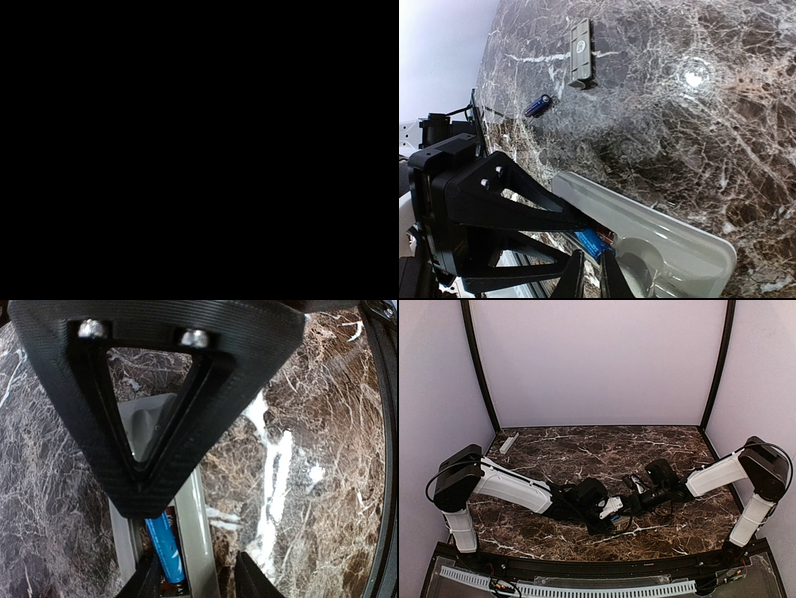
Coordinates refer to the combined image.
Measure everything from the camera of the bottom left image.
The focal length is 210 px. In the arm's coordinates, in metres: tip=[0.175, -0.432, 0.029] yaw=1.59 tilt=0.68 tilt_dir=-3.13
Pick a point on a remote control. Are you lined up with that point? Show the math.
Remote control: at (196, 518)
Spot straight below the gripper: (198, 562)
Error right in the picture ≈ 0.000 m
Error up in the picture ≈ 0.022 m
Picture right, in the arm's axes = (cos(yaw), sin(yaw)) = (cos(1.59), sin(1.59)) = (-0.019, 1.000)
Picture up, in the arm's axes = (-sin(yaw), cos(yaw)) = (-1.000, -0.019)
Move = error right × picture right + error up × picture up = 0.000 × (-0.019, 1.000) + 0.022 × (-1.000, -0.019) = (-0.022, 0.000) m
Goal = tip + move = (0.175, -0.432) + (-0.022, 0.000) = (0.153, -0.432) m
Distance to move = √((-0.022)² + 0.000²) = 0.022 m
Lined up (within 0.02 m)? 0.022 ≥ 0.02, so no
